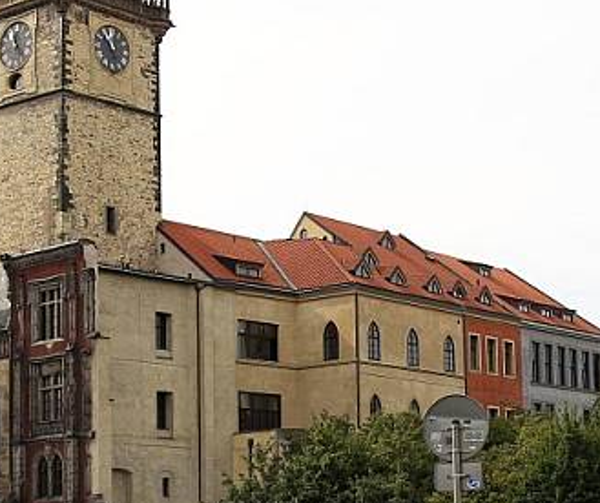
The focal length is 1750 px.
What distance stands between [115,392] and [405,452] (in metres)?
13.6

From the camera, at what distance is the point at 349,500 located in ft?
232

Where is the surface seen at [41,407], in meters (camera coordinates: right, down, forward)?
(-11.60, 6.98, 77.74)

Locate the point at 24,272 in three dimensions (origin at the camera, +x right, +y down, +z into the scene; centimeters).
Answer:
(-1256, 96, 7950)

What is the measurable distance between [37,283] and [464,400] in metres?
61.0

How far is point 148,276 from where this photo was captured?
3109 inches

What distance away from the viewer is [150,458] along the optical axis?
77.5 meters

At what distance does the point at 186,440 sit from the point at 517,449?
1541 centimetres

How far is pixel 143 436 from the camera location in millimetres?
77431

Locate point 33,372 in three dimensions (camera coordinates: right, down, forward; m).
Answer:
(-12.00, 5.46, 78.27)

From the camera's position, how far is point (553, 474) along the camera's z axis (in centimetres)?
6946

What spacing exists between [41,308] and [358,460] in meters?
16.8

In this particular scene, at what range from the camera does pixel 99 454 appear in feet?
247

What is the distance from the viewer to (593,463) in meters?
70.2

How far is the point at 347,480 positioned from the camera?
71.4m

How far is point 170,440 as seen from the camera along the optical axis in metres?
78.5

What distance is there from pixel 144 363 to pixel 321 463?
10.6 m
